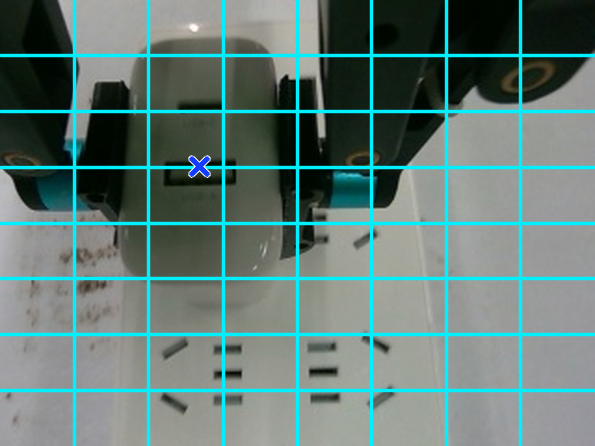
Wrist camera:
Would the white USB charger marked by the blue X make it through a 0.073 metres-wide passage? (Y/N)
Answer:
Y
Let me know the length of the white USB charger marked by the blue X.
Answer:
Approx. 0.066 metres
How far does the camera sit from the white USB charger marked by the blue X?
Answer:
Approx. 0.083 metres
